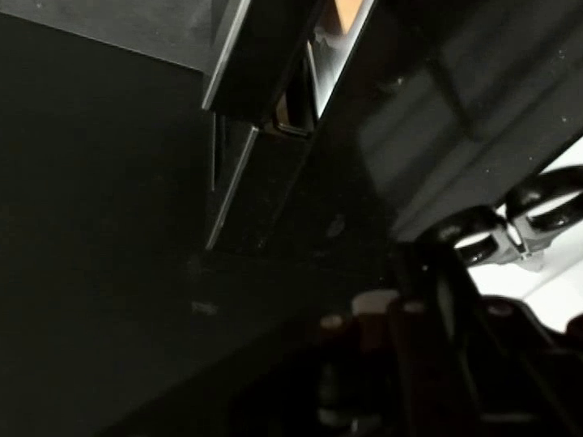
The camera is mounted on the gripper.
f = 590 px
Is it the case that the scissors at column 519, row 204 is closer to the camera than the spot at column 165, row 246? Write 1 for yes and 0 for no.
1
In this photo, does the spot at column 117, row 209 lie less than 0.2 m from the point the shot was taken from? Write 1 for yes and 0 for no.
0
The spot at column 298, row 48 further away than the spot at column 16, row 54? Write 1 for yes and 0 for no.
0
